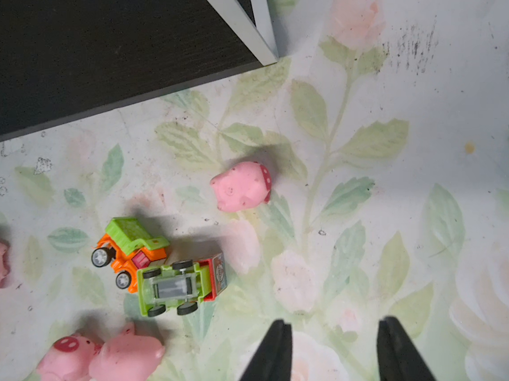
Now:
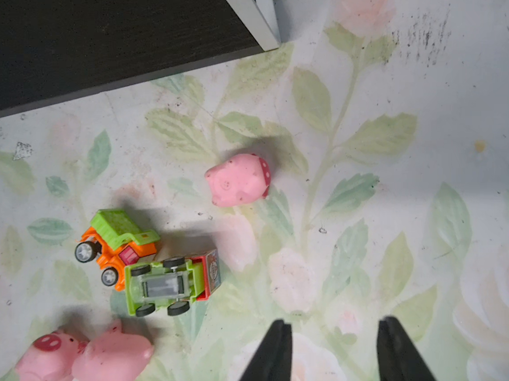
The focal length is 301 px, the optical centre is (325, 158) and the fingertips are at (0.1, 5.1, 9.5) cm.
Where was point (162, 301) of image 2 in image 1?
[172, 301]
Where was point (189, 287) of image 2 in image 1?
[197, 288]
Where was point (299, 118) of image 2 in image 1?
[297, 126]
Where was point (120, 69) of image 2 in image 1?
[131, 87]
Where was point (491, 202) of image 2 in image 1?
[482, 200]
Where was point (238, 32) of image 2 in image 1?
[238, 49]
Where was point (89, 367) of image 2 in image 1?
[105, 367]
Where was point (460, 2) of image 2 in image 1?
[445, 13]
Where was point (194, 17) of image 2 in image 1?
[199, 37]
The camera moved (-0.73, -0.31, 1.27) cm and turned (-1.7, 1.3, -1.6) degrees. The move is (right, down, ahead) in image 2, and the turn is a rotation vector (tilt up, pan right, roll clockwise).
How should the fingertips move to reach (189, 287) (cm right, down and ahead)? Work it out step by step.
Match in image 1: (197, 288)
Lens distortion: small
Corrected for the turn = (197, 288) rotated by (1.7, -1.3, 1.6) degrees = (187, 275)
Parallax in y = 275 - 287 = -12 px
Pixels from centre = 275 - 158 = 117 px
Depth = (focal length × move down - pixels from centre × move ahead) / parallax = (301 × (-0.31) - 117 × 1.27) / (-12) = (-93.31 - 148.59) / (-12) = -241.9 / (-12) = 20.2 cm
Right of the camera ≈ -9.2 cm
Down from the camera ≈ 8.1 cm
Offset = (right, down, depth) - fingertips = (-9.2, 8.1, 20.2) - (0.1, 5.1, 9.5) = (-9.3, 3.0, 10.7) cm
Between the fingers? no
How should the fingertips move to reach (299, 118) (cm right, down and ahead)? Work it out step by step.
Match in image 1: (297, 126)
Lens distortion: small
Corrected for the turn = (297, 126) rotated by (1.7, -1.3, 1.6) degrees = (291, 116)
Parallax in x = 291 - 299 = -8 px, too small to triangulate
Estimated depth ≈ 22.2 cm
Right of the camera ≈ -1.9 cm
Down from the camera ≈ -2.8 cm
Offset = (right, down, depth) - fingertips = (-1.9, -2.8, 22.2) - (0.1, 5.1, 9.5) = (-2.0, -7.9, 12.7) cm
Between the fingers? no
